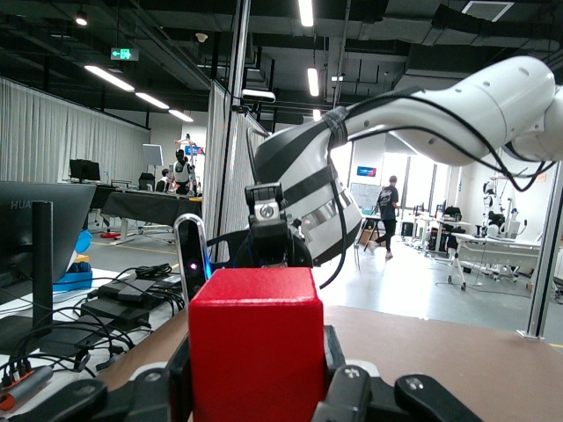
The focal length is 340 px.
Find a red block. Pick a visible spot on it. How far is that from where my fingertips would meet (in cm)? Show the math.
Where the fingertips would meet: pixel (262, 343), depth ≈ 16.4 cm
Red block: pixel (257, 345), depth ≈ 12.3 cm
Forward = object depth - fingertip depth = 12.3 - 16.4 = -4.1 cm
Right of the fingertips ≈ 0.1 cm
Down from the fingertips ≈ -1.5 cm
Straight-line distance = √(forward² + right² + down²) = √((-4.1)² + 0.1² + (-1.5)²) = 4.4 cm
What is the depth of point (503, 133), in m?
0.492
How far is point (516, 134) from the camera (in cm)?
51.2
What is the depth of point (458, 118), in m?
0.467
